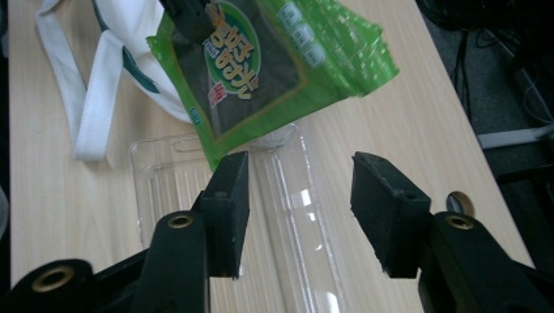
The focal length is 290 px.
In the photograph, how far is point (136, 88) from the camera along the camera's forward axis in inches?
13.20

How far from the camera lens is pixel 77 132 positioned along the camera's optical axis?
0.300 m

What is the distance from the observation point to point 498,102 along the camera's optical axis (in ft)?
4.659

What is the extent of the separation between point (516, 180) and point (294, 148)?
0.889m

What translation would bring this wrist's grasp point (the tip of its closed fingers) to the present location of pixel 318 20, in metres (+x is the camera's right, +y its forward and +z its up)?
(0.008, 0.005, 0.063)

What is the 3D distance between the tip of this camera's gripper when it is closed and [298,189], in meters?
0.237

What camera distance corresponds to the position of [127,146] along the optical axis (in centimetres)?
31.2

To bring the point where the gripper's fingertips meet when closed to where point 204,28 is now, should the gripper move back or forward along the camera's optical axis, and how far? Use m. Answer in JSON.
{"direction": "forward", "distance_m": 0.049}

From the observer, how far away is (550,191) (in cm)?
81.2

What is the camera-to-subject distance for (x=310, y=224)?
0.336 m

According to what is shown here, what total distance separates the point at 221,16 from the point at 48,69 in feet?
0.909

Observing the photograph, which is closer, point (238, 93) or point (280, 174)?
point (238, 93)

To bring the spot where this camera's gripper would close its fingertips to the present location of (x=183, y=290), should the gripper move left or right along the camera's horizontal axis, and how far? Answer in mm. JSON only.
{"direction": "left", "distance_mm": 25}

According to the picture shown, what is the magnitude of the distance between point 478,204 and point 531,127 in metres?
1.432

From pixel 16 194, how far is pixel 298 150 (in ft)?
0.978

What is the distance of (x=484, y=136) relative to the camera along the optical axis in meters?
1.299

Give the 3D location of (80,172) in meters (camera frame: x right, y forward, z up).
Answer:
(-0.204, 0.294, -0.017)

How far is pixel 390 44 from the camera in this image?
1.507 feet

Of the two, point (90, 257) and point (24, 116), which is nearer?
point (90, 257)

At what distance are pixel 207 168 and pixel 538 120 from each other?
1822 mm

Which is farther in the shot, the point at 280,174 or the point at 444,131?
the point at 444,131

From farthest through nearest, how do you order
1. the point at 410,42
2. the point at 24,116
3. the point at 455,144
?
the point at 410,42 → the point at 455,144 → the point at 24,116

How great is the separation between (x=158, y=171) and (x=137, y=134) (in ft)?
0.161

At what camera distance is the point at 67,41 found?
32.8 centimetres

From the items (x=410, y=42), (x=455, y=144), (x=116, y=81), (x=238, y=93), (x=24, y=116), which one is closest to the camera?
(x=238, y=93)

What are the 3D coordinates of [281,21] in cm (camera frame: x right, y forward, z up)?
(0.2, 12.1, 5.8)

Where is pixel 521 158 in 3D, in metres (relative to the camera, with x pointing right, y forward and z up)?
(1.182, 1.356, -0.011)
